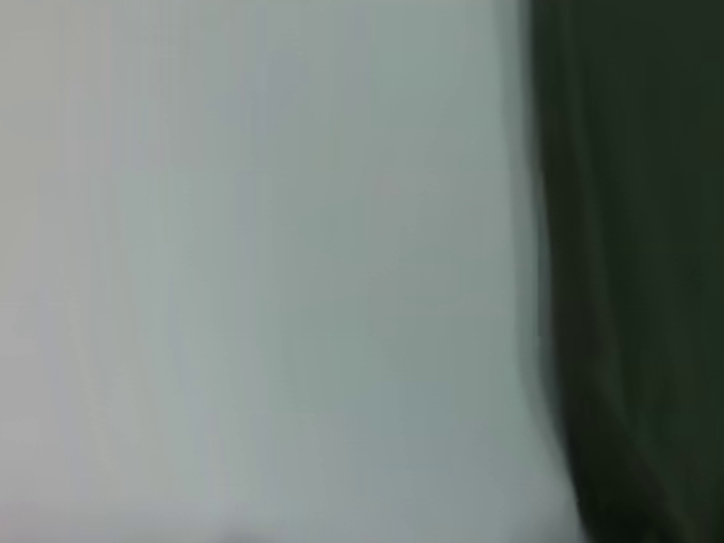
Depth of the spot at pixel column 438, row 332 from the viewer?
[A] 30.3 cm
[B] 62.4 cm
A
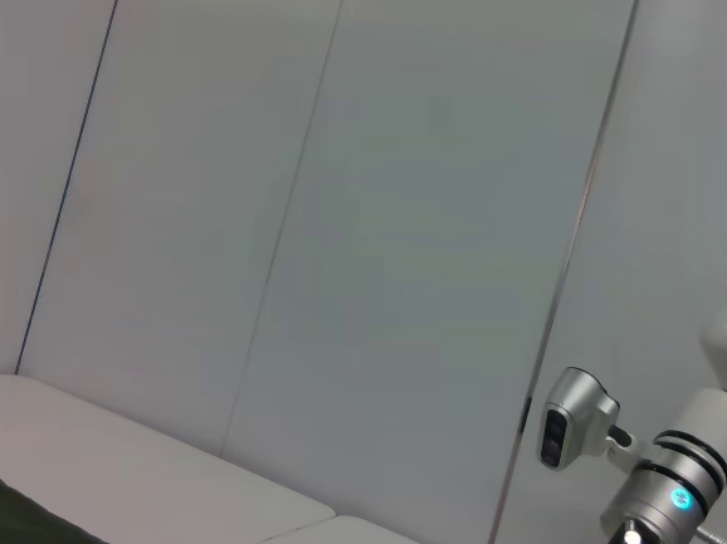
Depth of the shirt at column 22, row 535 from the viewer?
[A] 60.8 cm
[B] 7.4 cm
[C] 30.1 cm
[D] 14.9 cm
A
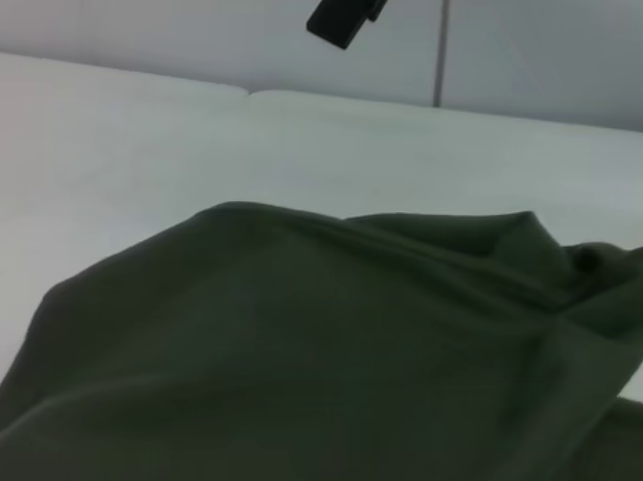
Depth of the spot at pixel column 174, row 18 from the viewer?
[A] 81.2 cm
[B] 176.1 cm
A
